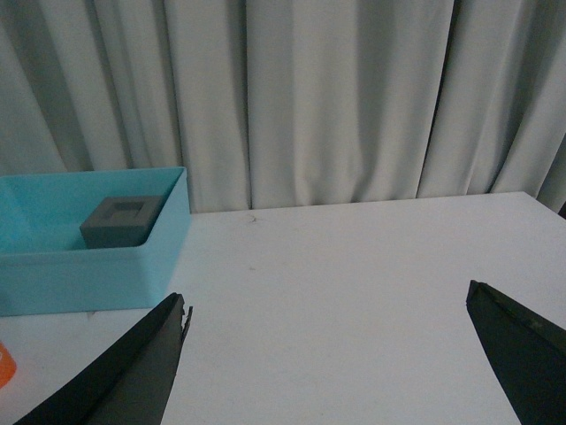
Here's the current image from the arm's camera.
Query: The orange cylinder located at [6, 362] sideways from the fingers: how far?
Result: Left: 30.1 cm
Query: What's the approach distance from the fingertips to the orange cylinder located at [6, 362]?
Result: 16.5 cm
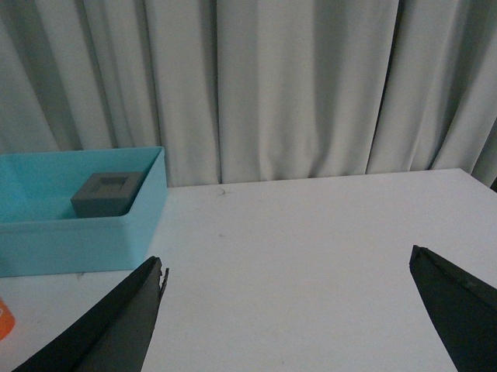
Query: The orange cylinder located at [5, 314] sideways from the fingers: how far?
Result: Left: 30.1 cm
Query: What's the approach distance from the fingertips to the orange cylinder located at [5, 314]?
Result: 16.7 cm
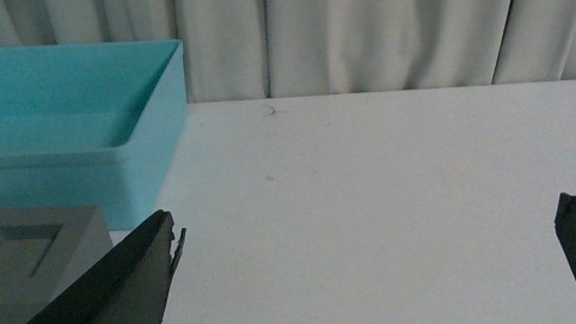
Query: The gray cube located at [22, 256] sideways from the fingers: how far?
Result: Left: 21.8 cm
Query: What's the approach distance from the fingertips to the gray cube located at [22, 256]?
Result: 16.8 cm
